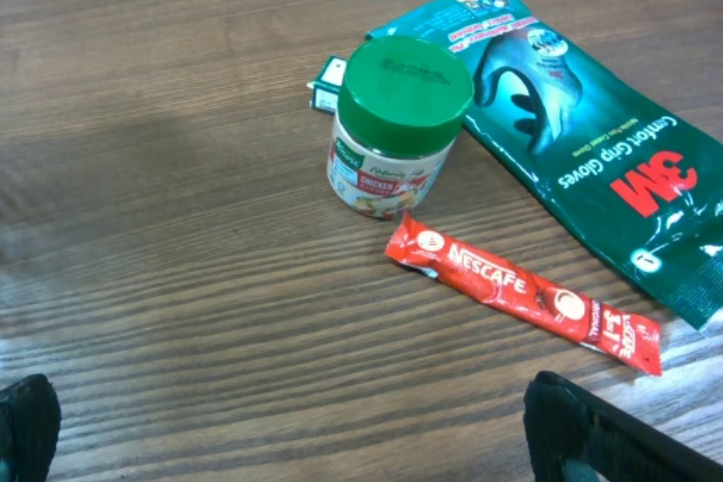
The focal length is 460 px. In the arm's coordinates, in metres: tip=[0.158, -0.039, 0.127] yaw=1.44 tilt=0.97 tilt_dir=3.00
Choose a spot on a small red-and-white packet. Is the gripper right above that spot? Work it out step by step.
Small red-and-white packet: at (481, 273)
Going straight down, the gripper lands at: (285, 451)
Offset right in the picture ≈ 0.107 m
Offset up in the picture ≈ 0.090 m
Picture right, in the arm's axes = (cos(yaw), sin(yaw)) = (cos(1.44), sin(1.44)) = (0.130, 0.991)
Picture up, in the arm's axes = (-sin(yaw), cos(yaw)) = (-0.991, 0.130)
Move = offset right × picture right + offset up × picture up = 0.107 × (0.130, 0.991) + 0.090 × (-0.991, 0.130) = (-0.075, 0.118) m
Target = tip + move = (0.158, -0.039) + (-0.075, 0.118) = (0.083, 0.079) m
Distance to move = √((-0.075)² + 0.118²) = 0.140 m
Lined up (within 0.02 m)? 0.140 ≥ 0.02, so no
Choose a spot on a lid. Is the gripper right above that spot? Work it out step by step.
Lid: at (407, 91)
Going straight down, the gripper lands at: (285, 451)
Offset right in the picture ≈ 0.056 m
Offset up in the picture ≈ 0.155 m
Picture right, in the arm's axes = (cos(yaw), sin(yaw)) = (cos(1.44), sin(1.44)) = (0.130, 0.991)
Picture up, in the arm's axes = (-sin(yaw), cos(yaw)) = (-0.991, 0.130)
Move = offset right × picture right + offset up × picture up = 0.056 × (0.130, 0.991) + 0.155 × (-0.991, 0.130) = (-0.146, 0.076) m
Target = tip + move = (0.158, -0.039) + (-0.146, 0.076) = (0.012, 0.037) m
Distance to move = √((-0.146)² + 0.076²) = 0.165 m
Lined up (within 0.02 m)? 0.165 ≥ 0.02, so no
